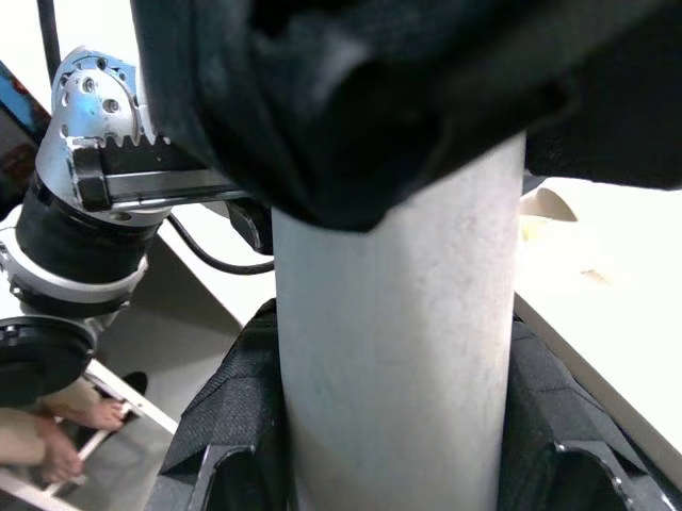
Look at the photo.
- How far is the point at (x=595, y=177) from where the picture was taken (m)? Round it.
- Approx. 0.06 m.
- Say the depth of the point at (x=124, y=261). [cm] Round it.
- Approx. 22 cm.
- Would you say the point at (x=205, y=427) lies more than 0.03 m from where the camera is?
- Yes.
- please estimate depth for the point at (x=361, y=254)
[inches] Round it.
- Approx. 2 in.
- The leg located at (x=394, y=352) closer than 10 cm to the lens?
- Yes.
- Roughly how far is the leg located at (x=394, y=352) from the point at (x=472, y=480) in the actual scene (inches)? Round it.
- Approx. 1 in.
